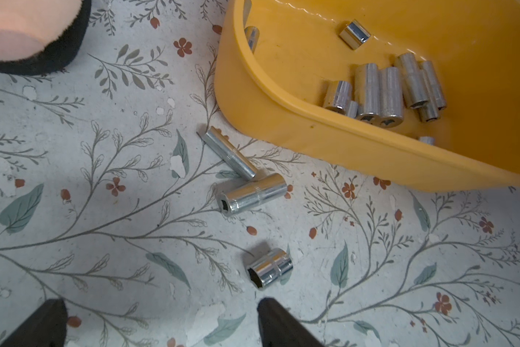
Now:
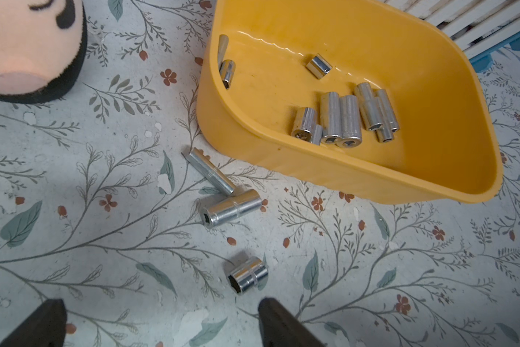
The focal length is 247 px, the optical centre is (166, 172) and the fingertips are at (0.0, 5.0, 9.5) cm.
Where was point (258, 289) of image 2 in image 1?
[280, 284]
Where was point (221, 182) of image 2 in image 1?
[241, 165]
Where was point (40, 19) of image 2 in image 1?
out of view
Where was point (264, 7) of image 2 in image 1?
out of view
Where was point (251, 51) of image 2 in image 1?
[276, 18]
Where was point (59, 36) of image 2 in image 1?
out of view
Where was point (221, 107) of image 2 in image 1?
[247, 77]
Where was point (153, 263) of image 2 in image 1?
[165, 253]
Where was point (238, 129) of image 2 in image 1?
[266, 103]
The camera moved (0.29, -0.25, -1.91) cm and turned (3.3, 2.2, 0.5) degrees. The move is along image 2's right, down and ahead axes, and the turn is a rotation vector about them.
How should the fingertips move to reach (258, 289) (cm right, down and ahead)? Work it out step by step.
Match in image 1: (280, 284)
Lens distortion: small
Without the rotation = (280, 284) rotated by (-3.3, -2.2, -0.5) degrees = (273, 299)
Disparity in x = 273 − 258 = 15 px
Pixels from centre = 273 − 166 = 107 px
Depth = (focal length × move right − pixels from centre × move ahead) / disparity = (247 × 0.29 − 107 × (-1.91)) / 15 = (71.63 − (-204.37)) / 15 = 276 / 15 = 18.4 cm
Right of the camera ≈ 6.9 cm
Down from the camera ≈ 8.3 cm
From the fingertips = (right, down, depth) − fingertips = (6.9, 8.3, 18.4) − (0.0, 5.0, 9.5) = (6.9, 3.3, 8.9) cm
Is that point where the fingertips would close? no
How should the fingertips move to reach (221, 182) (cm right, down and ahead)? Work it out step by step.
Match in image 1: (241, 165)
Lens distortion: small
Without the rotation = (241, 165) rotated by (-3.3, -2.2, -0.5) degrees = (231, 179)
Disparity in x = 231 − 221 = 10 px
Pixels from centre = 231 − 166 = 65 px
Depth = (focal length × move right − pixels from centre × move ahead) / disparity = (247 × 0.29 − 65 × (-1.91)) / 10 = (71.63 − (-124.15)) / 10 = 195.78 / 10 = 19.6 cm
Right of the camera = (x − centre x) × depth / focal length = (221 − 166) × 19.6 / 247 = 4.4 cm
Down from the camera = (y − centre y) × depth / focal length = (182 − 172) × 19.6 / 247 = 0.8 cm
From the fingertips = (right, down, depth) − fingertips = (4.4, 0.8, 19.6) − (0.0, 5.0, 9.5) = (4.4, -4.2, 10.1) cm
Is that point where the fingertips would close? no
